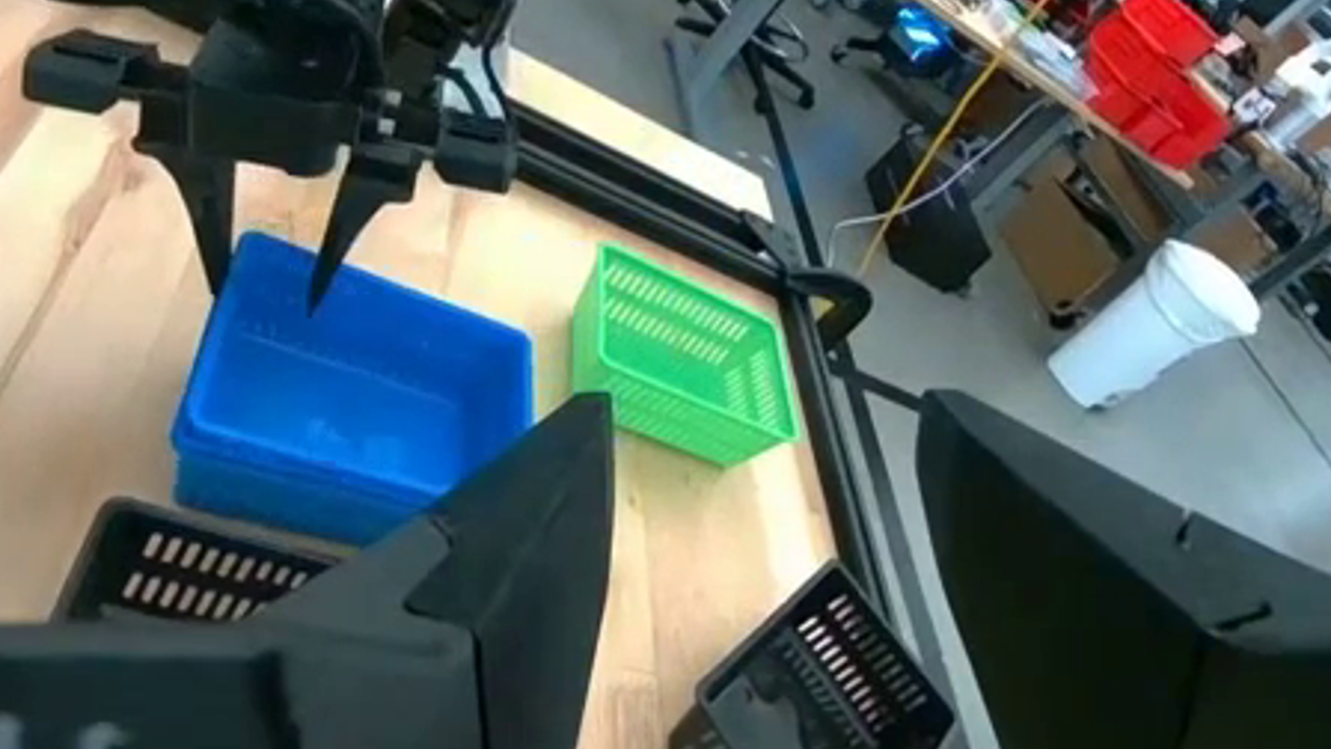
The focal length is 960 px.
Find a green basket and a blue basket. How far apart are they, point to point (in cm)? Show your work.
Green basket: at (684, 358), depth: about 67.1 cm
Blue basket: at (355, 402), depth: about 48.6 cm
Gap across the image: about 17.2 cm
Depth gap = 67.1 - 48.6 = 18.5 cm
Straight-line distance = sqrt(gap across the image^2 + depth gap^2) = sqrt(17.2^2 + 18.5^2) = 25.3 cm
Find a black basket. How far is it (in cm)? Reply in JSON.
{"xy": [818, 717], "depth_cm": 52.4}
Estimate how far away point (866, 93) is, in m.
3.834
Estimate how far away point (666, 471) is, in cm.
59.3
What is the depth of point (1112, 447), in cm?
276.5
